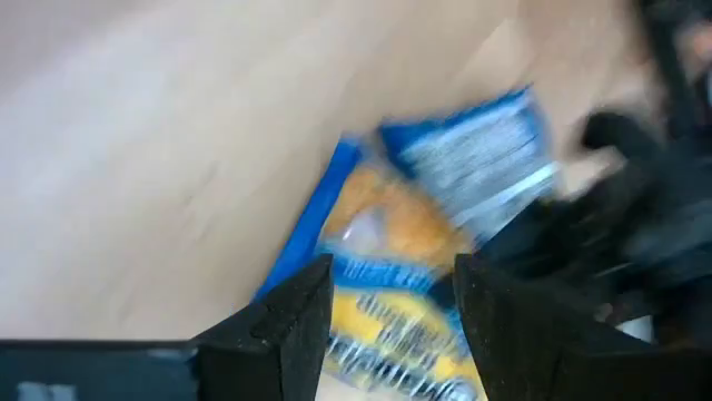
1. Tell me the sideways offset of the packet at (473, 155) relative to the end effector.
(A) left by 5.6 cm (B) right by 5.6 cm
(B) right by 5.6 cm
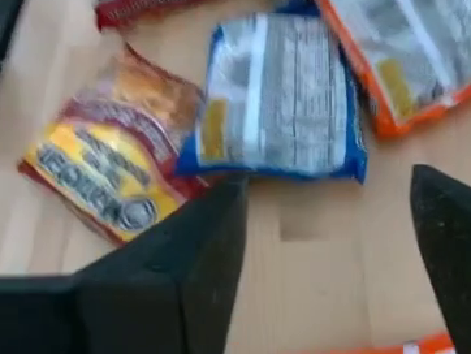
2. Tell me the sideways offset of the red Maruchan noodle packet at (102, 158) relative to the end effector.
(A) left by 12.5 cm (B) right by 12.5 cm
(A) left by 12.5 cm
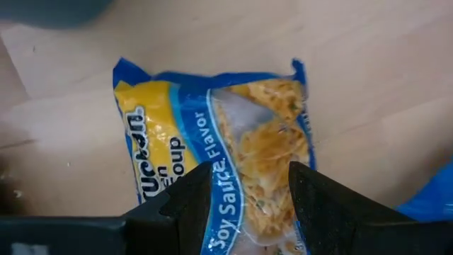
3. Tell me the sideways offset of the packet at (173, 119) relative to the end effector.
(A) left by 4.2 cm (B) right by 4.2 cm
(A) left by 4.2 cm
